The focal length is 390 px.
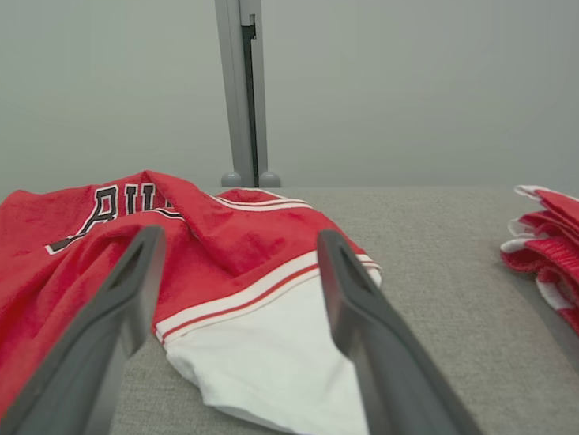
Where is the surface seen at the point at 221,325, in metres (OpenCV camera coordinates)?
(-0.040, 0.063, 0.222)

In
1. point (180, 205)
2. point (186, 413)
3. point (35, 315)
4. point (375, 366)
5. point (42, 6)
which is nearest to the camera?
point (375, 366)

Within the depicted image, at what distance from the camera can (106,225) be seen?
0.25m

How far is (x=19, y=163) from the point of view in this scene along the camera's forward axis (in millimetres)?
730

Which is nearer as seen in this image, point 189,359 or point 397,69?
point 189,359

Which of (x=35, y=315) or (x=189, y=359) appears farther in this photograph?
(x=35, y=315)

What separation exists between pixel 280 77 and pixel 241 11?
112 millimetres

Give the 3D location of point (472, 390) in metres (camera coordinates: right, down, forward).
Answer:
(0.093, 0.088, 0.206)

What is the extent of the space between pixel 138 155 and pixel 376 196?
1.614ft

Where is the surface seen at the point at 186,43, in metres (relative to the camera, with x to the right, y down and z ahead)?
(-0.164, -0.276, 0.600)

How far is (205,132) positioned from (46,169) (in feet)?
1.15

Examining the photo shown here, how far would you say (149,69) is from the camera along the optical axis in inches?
24.47

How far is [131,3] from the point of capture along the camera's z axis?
571 millimetres

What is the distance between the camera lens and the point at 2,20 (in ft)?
1.93

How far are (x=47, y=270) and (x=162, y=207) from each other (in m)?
0.10

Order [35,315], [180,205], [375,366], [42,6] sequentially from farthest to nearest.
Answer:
1. [42,6]
2. [180,205]
3. [35,315]
4. [375,366]

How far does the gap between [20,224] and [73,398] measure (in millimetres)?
286

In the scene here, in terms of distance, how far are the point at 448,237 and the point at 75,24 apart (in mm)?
634

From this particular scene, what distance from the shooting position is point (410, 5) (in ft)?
1.84

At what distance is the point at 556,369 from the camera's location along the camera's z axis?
0.22 metres

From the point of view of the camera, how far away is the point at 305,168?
2.315 feet

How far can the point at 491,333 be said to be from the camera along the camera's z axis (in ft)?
0.78

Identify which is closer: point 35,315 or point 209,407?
point 209,407
